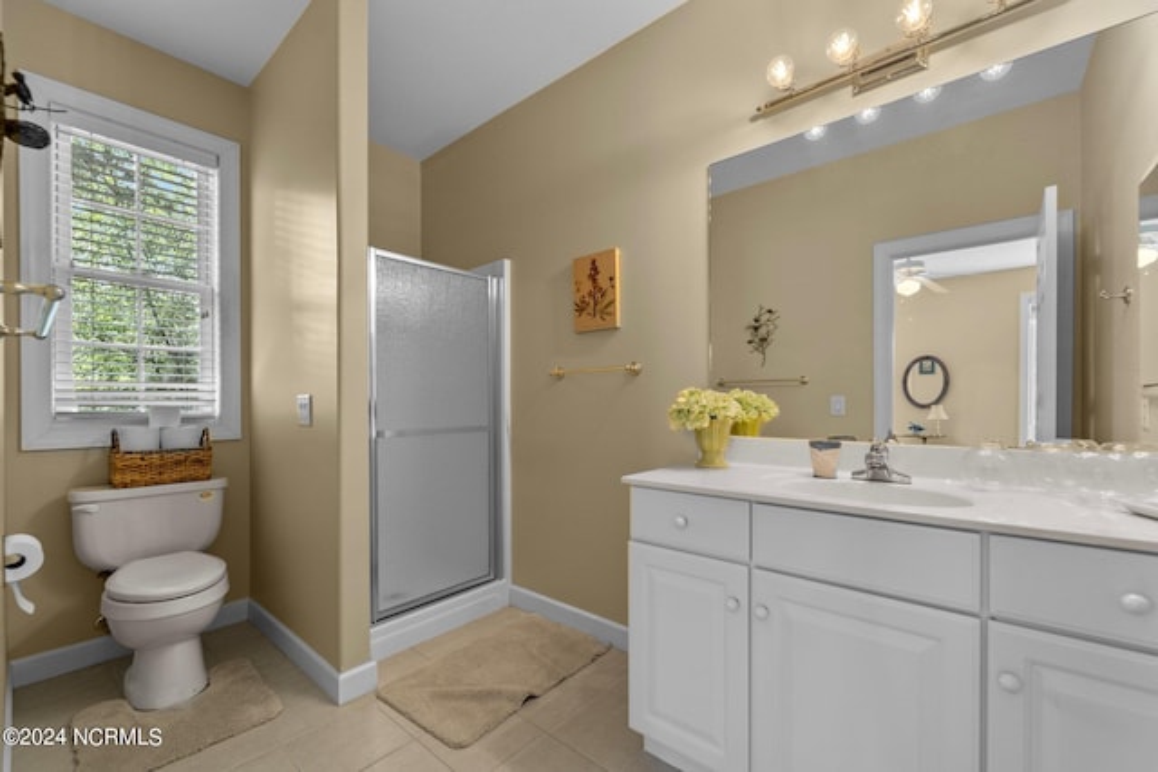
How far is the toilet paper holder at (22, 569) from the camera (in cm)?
133.0
